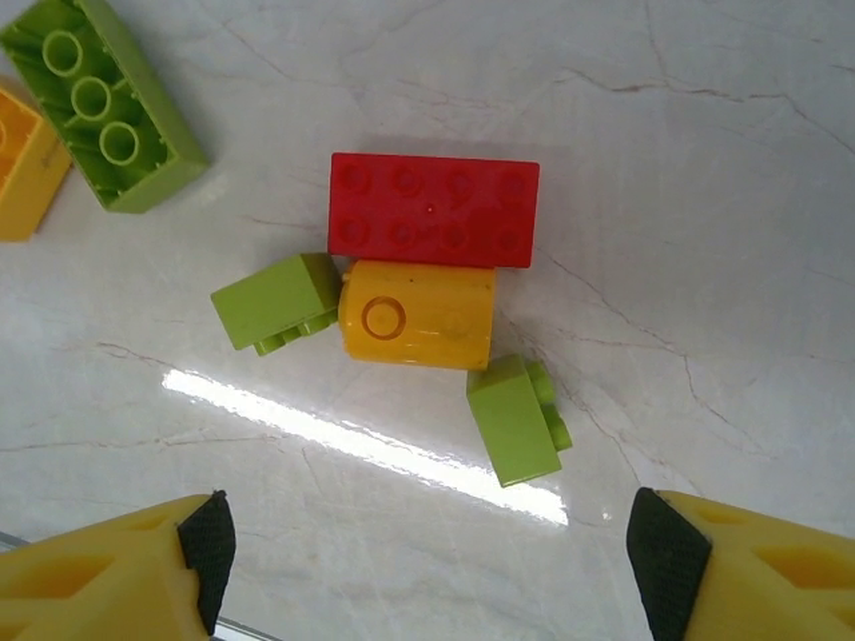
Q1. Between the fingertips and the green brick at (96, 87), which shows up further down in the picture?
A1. The fingertips.

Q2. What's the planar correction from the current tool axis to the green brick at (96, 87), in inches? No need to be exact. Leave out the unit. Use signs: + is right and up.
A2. -4, 3

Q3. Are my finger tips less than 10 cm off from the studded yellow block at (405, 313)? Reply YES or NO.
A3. YES.

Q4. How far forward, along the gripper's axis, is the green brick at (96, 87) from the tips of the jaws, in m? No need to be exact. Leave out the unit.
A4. 0.11

